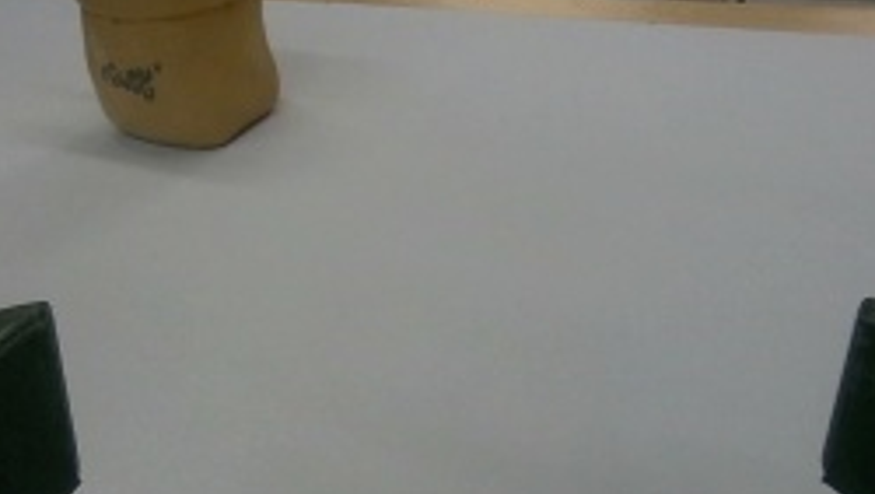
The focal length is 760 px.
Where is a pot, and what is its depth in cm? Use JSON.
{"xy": [176, 36], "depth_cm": 30.9}
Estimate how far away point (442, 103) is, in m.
0.348
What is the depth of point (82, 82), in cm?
42.3
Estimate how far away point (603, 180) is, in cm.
27.8
